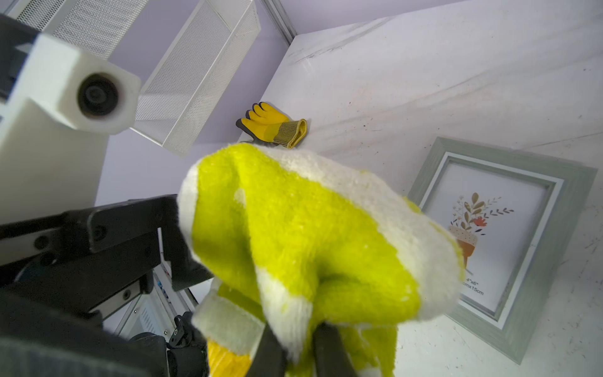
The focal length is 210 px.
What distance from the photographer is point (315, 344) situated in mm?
67

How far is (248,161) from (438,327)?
28.6cm

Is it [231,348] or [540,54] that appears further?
[540,54]

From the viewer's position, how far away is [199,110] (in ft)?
1.483

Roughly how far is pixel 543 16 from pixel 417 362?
1.564 feet

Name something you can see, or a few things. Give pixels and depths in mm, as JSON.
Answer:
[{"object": "glove", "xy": [274, 126], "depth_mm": 508}]

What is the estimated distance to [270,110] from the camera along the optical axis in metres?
0.550

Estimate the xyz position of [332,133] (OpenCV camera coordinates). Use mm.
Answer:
(72, -99, 430)

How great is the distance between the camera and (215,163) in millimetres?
81

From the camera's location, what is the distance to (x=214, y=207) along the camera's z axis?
80 millimetres

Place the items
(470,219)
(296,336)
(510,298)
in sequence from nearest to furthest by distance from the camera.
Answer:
(296,336)
(510,298)
(470,219)

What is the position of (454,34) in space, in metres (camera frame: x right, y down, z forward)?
(0.279, -0.250, 0.373)

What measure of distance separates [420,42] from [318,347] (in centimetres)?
50.9

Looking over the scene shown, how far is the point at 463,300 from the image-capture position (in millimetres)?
229

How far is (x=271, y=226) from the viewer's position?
7.1cm

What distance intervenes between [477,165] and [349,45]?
1.279ft

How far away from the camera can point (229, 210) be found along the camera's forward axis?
0.080 metres

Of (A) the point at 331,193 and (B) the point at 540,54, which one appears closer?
(A) the point at 331,193
